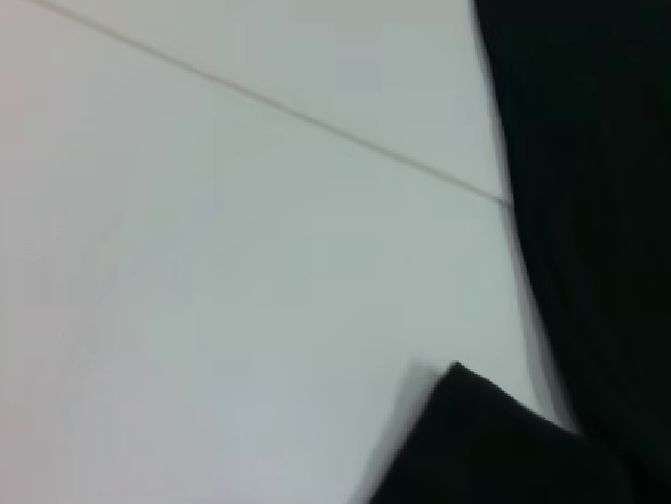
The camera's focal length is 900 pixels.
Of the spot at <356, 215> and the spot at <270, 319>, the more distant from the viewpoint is the spot at <356, 215>.
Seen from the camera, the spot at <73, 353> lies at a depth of 233 millimeters.
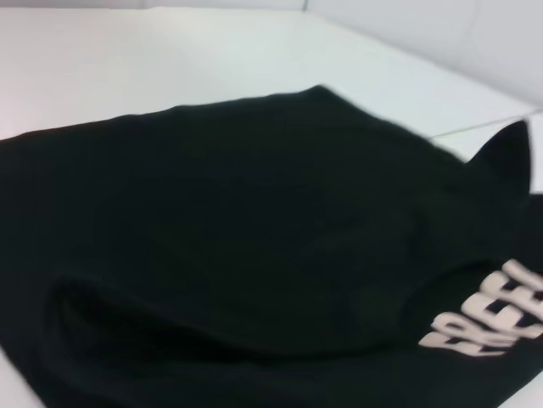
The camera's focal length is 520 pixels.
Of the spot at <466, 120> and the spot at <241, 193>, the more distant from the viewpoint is the spot at <466, 120>.
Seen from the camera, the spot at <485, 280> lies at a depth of 389 millimeters.
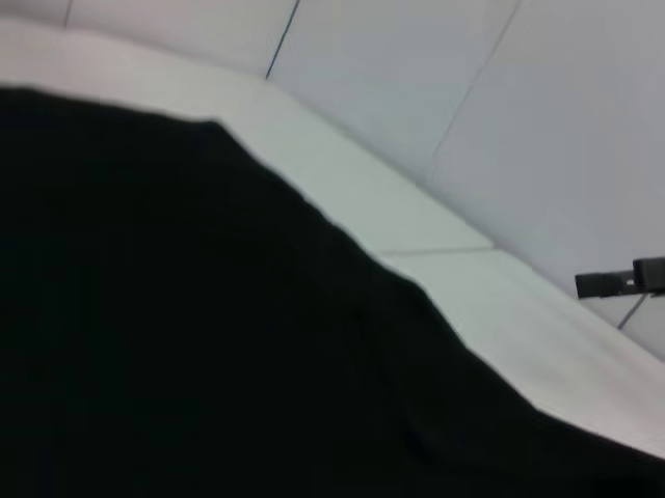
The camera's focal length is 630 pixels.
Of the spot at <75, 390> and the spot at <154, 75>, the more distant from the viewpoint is the spot at <154, 75>.
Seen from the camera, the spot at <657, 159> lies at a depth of 859 millimeters.
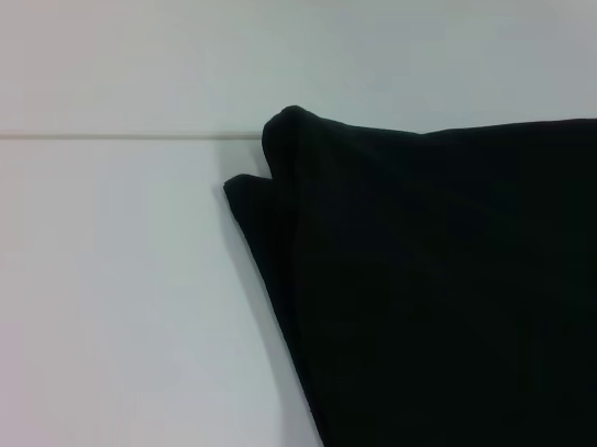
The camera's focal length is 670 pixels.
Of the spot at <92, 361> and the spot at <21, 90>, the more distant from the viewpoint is the spot at <21, 90>.
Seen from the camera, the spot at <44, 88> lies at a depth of 318 millimeters.
